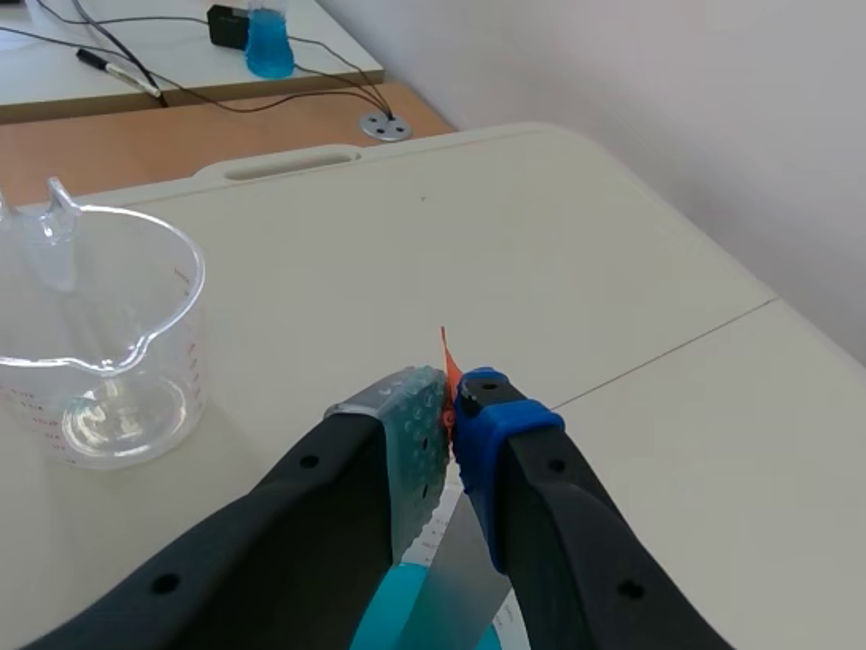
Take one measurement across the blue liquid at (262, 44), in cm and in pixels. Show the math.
Real span ~ 5.8 cm
Edge pixels: (247, 44), (288, 44)
Span in the image = 288 - 247 = 41 px
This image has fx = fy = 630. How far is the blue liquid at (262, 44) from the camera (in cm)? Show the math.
Depth = focal length * real span / span in the image = 630 * 5.8 / 41 = 89.1 cm
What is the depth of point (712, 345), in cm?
42.9
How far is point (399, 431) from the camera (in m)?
0.107
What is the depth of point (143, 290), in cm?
28.1
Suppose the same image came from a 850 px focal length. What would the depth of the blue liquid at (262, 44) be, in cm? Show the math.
Depth = focal length * real span / span in the image = 850 * 5.8 / 41 = 120.2 cm
